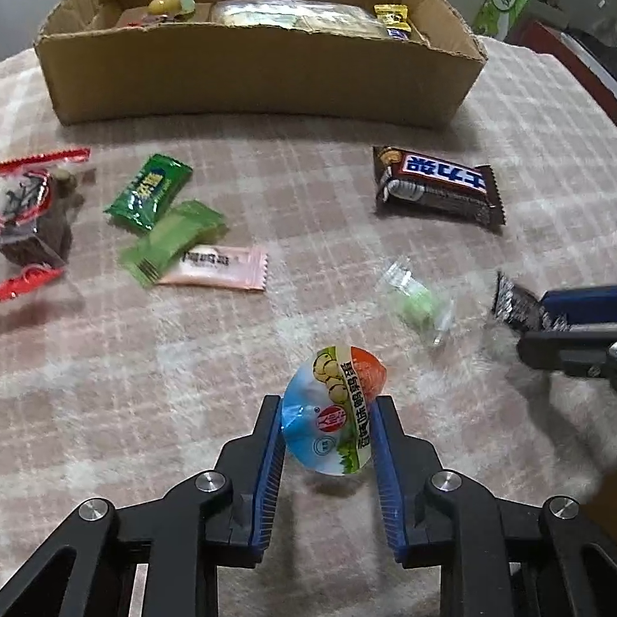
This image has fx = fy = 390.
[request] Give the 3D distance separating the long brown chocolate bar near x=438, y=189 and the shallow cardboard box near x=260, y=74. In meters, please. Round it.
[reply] The distance is about 0.11 m.
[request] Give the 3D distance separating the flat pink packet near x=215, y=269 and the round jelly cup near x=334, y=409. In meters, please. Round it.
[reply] The distance is about 0.08 m.
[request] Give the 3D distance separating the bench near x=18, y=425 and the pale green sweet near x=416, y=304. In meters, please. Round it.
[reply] The distance is about 0.18 m.
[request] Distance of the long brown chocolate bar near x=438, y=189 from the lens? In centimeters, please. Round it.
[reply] It's about 19 cm away.
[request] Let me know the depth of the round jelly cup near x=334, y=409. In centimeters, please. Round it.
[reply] Estimated at 11 cm.
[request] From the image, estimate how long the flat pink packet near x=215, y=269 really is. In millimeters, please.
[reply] It comes to about 39 mm.
